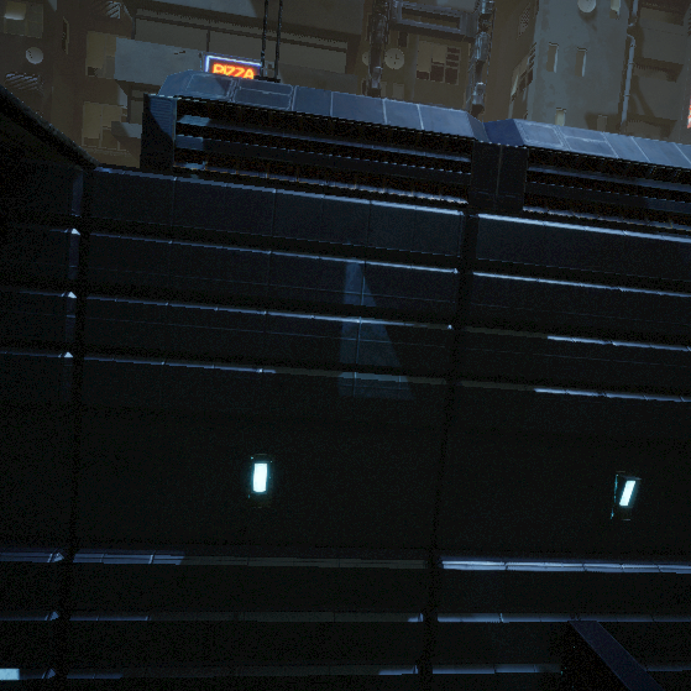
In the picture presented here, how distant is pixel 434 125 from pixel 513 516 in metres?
7.14

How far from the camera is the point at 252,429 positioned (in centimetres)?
656

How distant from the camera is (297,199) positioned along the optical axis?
20.3 feet

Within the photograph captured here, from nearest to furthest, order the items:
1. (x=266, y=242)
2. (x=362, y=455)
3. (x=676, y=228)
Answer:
(x=266, y=242) < (x=362, y=455) < (x=676, y=228)

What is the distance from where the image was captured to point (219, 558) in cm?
649

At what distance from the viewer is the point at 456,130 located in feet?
23.0

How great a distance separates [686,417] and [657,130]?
76.3ft

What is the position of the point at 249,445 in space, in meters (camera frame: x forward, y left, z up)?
(6.57, 1.61, -1.66)

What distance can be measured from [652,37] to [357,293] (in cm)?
2735

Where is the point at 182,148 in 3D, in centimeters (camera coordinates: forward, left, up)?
(638, 266, 319)

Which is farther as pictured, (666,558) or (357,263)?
(666,558)

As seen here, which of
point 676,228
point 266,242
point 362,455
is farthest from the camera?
point 676,228

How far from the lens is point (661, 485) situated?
7.48 meters

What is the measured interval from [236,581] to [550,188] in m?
8.64

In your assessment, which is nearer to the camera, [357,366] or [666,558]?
[357,366]

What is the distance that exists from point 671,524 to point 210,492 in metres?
8.53

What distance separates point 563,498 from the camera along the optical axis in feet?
23.9

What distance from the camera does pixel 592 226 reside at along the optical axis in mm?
7221

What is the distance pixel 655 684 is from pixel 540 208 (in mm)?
7704

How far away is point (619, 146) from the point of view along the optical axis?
24.8 feet

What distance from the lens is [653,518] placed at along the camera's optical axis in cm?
751

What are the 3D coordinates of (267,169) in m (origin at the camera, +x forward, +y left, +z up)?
(6.62, 1.32, 2.95)

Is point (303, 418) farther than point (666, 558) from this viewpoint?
No
